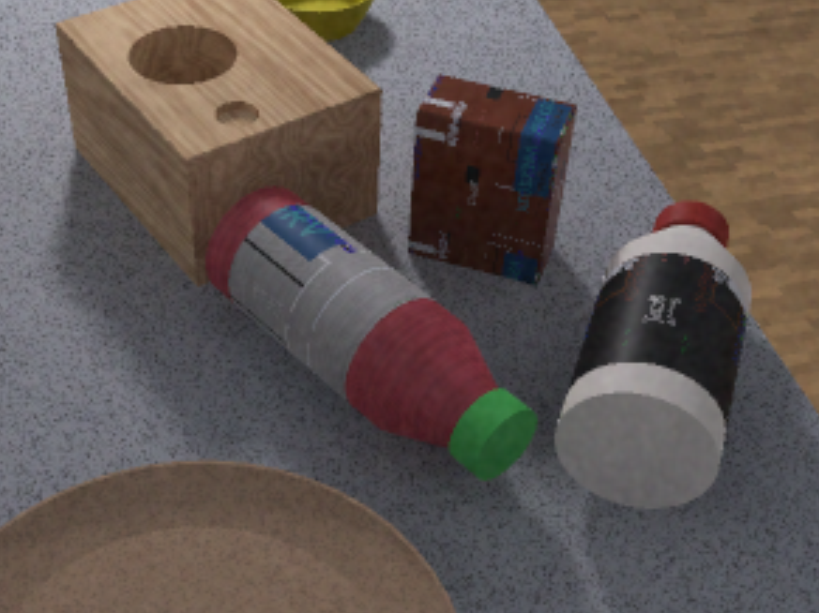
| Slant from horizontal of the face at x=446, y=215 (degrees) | 90° |
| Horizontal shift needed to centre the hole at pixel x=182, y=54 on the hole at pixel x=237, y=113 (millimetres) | 49 millimeters |
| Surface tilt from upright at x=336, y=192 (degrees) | 0° |
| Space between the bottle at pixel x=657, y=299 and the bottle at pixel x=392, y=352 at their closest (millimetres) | 7 millimeters |
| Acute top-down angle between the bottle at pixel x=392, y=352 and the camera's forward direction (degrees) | 45° |
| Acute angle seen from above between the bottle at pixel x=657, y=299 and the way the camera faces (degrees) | 14° |
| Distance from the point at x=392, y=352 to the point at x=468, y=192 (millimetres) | 103 millimeters |
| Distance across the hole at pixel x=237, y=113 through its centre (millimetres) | 18 millimeters |
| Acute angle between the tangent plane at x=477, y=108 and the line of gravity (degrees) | 89° |
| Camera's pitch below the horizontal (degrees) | 42° |
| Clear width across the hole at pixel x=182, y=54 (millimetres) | 45 millimeters |
